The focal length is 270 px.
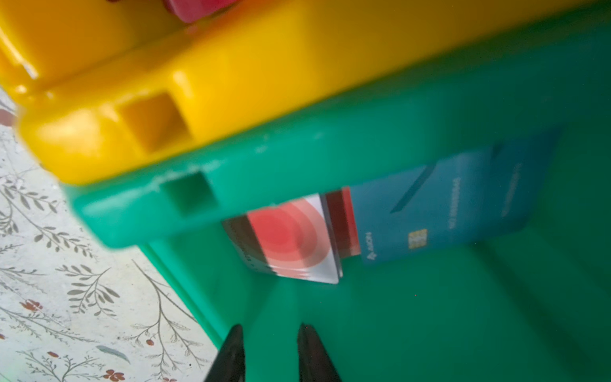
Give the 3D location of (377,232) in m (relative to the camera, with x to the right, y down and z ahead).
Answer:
(0.032, 0.018, 0.128)

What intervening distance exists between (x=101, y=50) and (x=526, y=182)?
16.1 centimetres

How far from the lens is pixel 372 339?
0.390ft

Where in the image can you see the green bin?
[442,327]

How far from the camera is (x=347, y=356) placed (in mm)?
116

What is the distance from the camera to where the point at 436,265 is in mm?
137

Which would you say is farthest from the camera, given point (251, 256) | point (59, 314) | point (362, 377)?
point (59, 314)

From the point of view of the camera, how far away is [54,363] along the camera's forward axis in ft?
0.632

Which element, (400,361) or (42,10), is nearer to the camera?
(42,10)

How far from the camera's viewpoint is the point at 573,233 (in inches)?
4.68

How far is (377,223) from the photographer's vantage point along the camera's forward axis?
124 mm

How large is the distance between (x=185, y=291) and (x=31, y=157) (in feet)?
0.299

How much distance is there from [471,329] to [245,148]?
0.124 metres

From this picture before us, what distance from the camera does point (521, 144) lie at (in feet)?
0.362

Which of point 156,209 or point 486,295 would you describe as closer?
point 156,209

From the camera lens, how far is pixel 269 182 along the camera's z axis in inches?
1.43

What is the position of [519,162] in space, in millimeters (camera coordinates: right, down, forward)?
(83, -11, 115)

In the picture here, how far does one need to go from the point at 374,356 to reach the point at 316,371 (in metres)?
0.053
